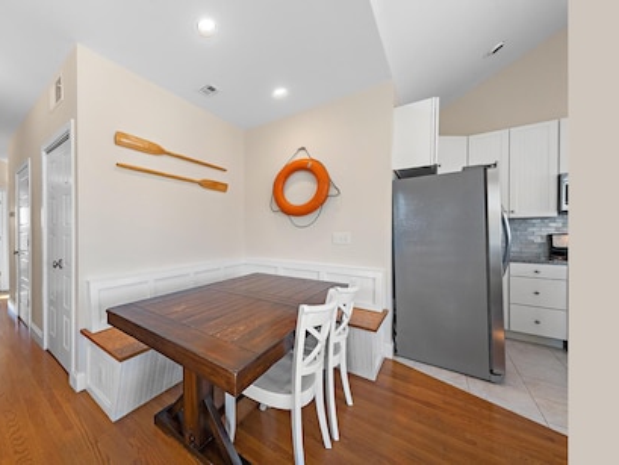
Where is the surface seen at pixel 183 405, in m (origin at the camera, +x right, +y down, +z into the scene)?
(-0.67, 0.89, 1.28)

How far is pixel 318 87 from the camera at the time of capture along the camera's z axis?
2450 millimetres

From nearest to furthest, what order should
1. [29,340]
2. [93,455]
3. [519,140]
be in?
[93,455] → [29,340] → [519,140]

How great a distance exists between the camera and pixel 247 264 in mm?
3066

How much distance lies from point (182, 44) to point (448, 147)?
2929 millimetres

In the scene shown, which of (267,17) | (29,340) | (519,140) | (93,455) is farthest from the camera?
(519,140)

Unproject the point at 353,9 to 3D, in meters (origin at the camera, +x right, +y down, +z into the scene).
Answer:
(0.21, -1.29, 1.68)

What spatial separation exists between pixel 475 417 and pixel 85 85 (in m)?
3.19

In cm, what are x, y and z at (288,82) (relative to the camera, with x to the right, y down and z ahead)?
(-24, -128, 234)

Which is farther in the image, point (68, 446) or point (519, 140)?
point (519, 140)

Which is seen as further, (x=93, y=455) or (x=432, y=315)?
(x=432, y=315)

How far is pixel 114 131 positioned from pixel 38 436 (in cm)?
189

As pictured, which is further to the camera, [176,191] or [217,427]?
[176,191]

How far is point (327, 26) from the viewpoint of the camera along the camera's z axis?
179 centimetres

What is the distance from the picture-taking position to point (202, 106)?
2.46 metres

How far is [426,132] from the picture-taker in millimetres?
2518

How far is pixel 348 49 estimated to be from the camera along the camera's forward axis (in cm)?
204

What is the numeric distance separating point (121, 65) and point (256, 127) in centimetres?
153

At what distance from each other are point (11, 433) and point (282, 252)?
2382 mm

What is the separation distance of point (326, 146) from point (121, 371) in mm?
2439

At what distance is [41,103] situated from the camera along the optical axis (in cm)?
188

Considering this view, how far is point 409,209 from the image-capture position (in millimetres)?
2526

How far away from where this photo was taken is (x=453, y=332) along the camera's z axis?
7.99 ft
